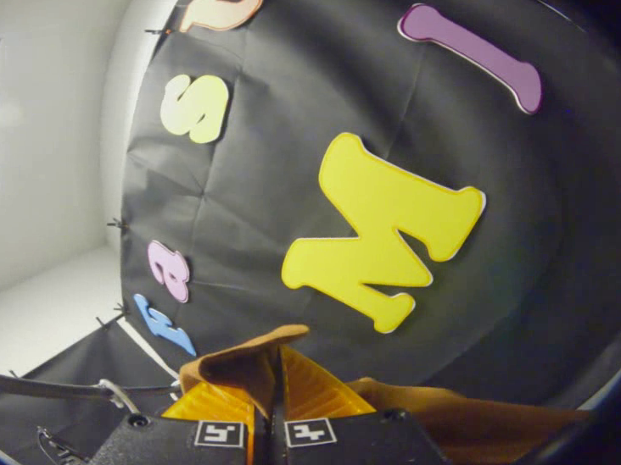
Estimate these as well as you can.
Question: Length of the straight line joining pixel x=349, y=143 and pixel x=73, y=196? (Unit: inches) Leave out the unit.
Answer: 83.8

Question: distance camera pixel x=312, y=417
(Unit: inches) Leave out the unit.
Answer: 3.0

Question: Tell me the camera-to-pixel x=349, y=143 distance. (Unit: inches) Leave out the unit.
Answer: 17.4

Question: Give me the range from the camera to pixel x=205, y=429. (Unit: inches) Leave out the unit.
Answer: 2.3

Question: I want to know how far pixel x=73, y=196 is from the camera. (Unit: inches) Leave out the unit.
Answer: 58.1

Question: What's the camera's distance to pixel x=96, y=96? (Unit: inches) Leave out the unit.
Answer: 49.9

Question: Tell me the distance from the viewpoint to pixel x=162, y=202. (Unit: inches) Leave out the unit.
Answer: 29.6

